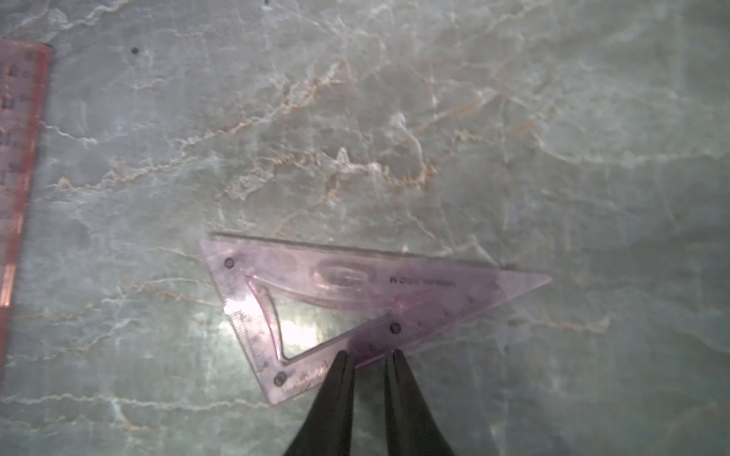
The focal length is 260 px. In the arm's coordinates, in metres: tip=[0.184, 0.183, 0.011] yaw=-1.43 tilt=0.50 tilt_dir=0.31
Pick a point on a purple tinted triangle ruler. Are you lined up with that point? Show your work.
Purple tinted triangle ruler: at (429, 293)
Going straight down, the gripper lands at: (367, 363)
Gap right in the image ~ 0.023 m
Gap up in the image ~ 0.025 m
Image right, in the arm's axes = (cos(yaw), sin(yaw)) = (cos(-1.43), sin(-1.43)) = (0.140, -0.990)
Image up, in the arm's axes = (-sin(yaw), cos(yaw)) = (0.990, 0.140)
Move = gap right * image right + gap up * image up = 0.023 * (0.140, -0.990) + 0.025 * (0.990, 0.140) = (0.028, -0.019) m
Target = tip + move = (0.184, 0.183) + (0.028, -0.019) = (0.212, 0.164) m
Length of the move = sqrt(0.028**2 + (-0.019)**2) = 0.034 m
Lined up (within 0.02 m)? 0.034 >= 0.02, so no
